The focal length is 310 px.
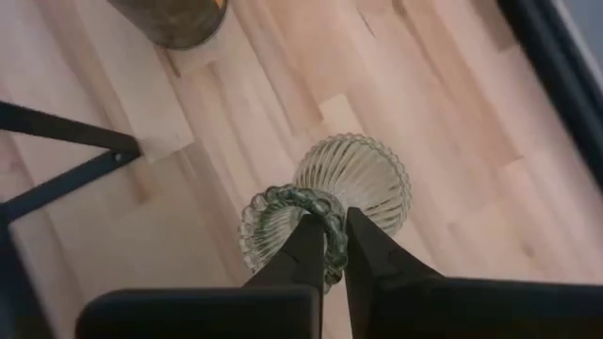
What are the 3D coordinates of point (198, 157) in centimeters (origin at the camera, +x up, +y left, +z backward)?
(1.1, 7.8, -23.7)

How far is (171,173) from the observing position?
0.238 metres

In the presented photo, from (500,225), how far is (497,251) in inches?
0.78

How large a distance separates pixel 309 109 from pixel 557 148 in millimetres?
186

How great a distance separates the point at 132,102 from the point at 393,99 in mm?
205

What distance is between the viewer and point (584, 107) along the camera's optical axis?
0.206 m

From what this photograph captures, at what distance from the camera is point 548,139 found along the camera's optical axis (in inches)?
8.81

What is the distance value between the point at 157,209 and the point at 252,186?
7.7cm

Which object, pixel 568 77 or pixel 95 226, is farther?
pixel 95 226

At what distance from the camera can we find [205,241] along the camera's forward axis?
235 millimetres

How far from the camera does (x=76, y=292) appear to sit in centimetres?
23.8

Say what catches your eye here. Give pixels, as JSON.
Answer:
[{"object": "ribbed glass holder", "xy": [325, 201]}]

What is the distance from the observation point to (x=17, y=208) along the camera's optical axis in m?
0.243

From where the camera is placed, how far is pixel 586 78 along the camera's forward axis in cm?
20.6

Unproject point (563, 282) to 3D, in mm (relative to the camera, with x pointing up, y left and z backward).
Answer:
(-81, -193, -220)

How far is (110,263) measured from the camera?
23.8 cm
